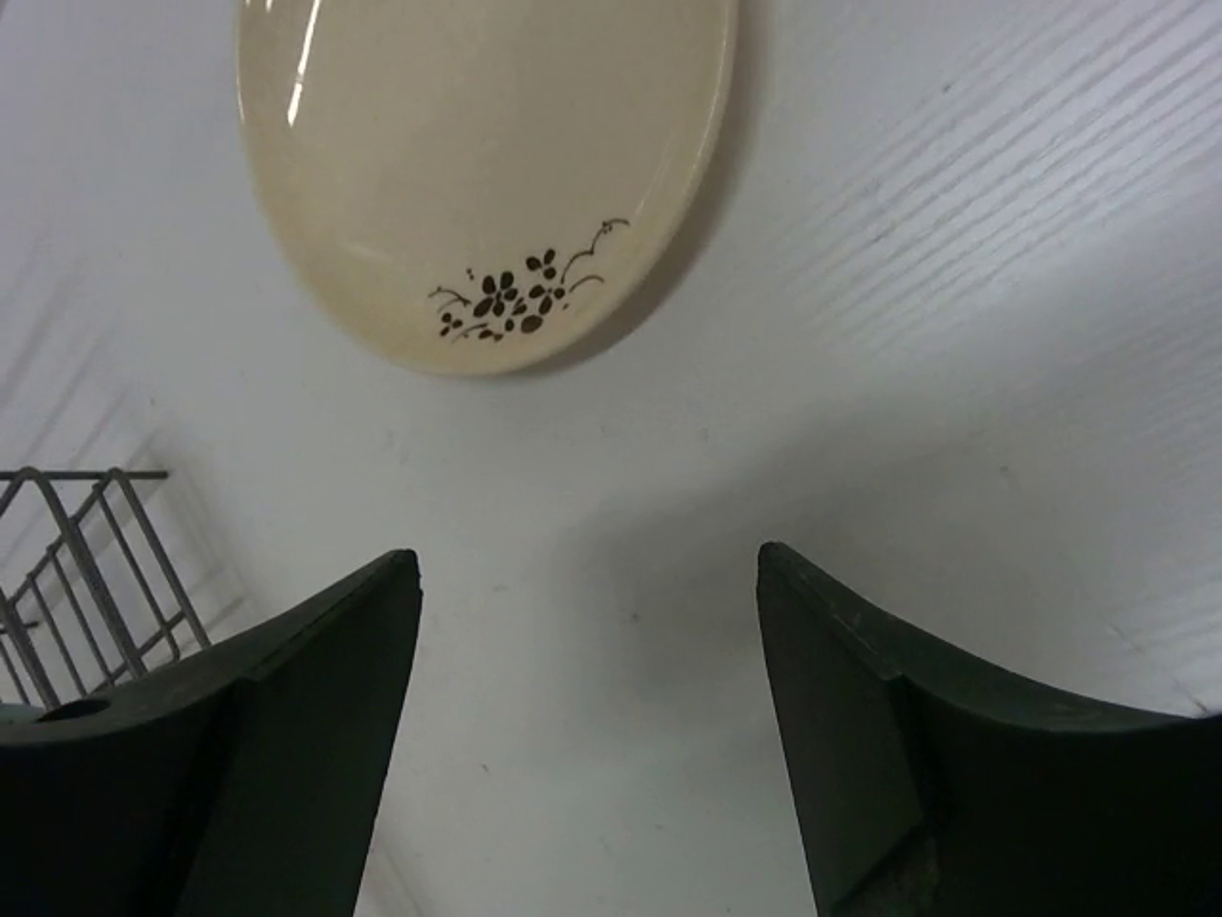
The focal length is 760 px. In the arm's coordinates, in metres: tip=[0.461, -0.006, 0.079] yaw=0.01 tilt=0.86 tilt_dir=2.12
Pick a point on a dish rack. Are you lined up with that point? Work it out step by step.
Dish rack: at (58, 612)
Going straight down, the gripper lands at: (693, 511)
Offset right in the image ≈ -0.359 m
Offset up in the image ≈ -0.091 m
Image right, in the arm's axes = (cos(yaw), sin(yaw)) = (cos(0.01), sin(0.01)) = (1.000, 0.010)
Image up, in the arm's axes = (-sin(yaw), cos(yaw)) = (-0.010, 1.000)
Move = offset right × image right + offset up × image up = -0.359 × (1.000, 0.010) + (-0.091) × (-0.010, 1.000) = (-0.358, -0.095) m
New position = tip + move = (0.461, -0.006) + (-0.358, -0.095) = (0.103, -0.101) m
Length of the move = √((-0.358)² + (-0.095)²) = 0.370 m
Lined up (within 0.02 m)? 0.370 ≥ 0.02, so no
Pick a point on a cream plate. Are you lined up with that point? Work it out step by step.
Cream plate: at (478, 167)
Going straight down, the gripper lands at: (693, 511)
Offset right in the image ≈ -0.058 m
Offset up in the image ≈ 0.088 m
Image right, in the arm's axes = (cos(yaw), sin(yaw)) = (cos(0.01), sin(0.01)) = (1.000, 0.010)
Image up, in the arm's axes = (-sin(yaw), cos(yaw)) = (-0.010, 1.000)
Move = offset right × image right + offset up × image up = -0.058 × (1.000, 0.010) + 0.088 × (-0.010, 1.000) = (-0.059, 0.087) m
New position = tip + move = (0.461, -0.006) + (-0.059, 0.087) = (0.402, 0.081) m
Length of the move = √((-0.059)² + 0.087²) = 0.105 m
Lined up (within 0.02 m)? 0.105 ≥ 0.02, so no
